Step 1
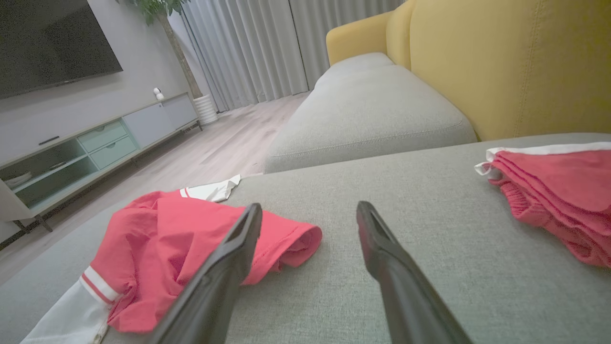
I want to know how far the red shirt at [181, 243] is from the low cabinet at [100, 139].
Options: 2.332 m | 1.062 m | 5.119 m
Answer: 2.332 m
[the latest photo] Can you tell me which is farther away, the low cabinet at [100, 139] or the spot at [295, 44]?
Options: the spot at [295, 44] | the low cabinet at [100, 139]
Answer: the spot at [295, 44]
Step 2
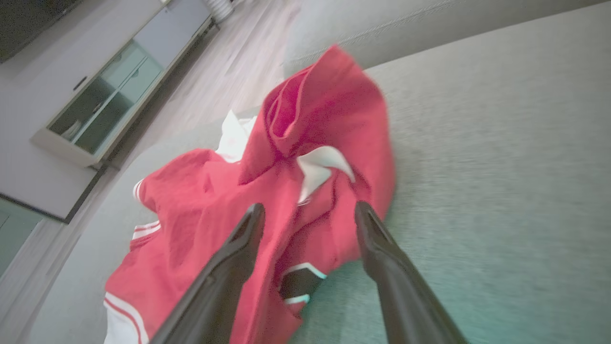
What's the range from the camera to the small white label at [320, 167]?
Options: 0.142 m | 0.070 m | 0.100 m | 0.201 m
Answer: 0.142 m
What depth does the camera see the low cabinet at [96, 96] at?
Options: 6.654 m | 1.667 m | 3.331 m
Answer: 1.667 m
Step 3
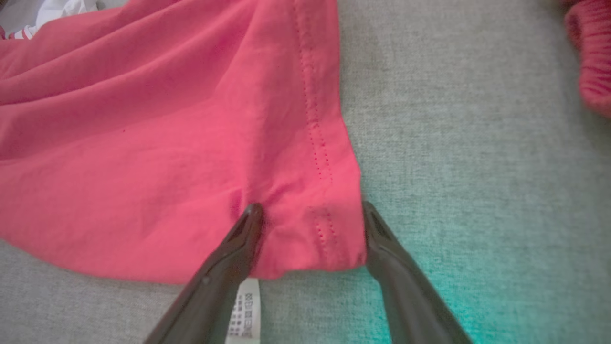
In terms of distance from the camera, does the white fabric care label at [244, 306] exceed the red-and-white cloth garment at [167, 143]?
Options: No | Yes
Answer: No
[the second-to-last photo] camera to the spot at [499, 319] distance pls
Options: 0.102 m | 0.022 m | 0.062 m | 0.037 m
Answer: 0.102 m
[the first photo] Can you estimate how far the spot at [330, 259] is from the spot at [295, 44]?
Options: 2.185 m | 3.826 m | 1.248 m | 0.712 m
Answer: 3.826 m
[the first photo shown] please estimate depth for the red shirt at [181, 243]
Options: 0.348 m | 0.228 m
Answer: 0.228 m
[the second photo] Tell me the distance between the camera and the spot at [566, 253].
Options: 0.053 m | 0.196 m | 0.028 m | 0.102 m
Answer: 0.102 m
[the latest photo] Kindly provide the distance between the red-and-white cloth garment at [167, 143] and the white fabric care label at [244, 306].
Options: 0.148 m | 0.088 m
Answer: 0.088 m
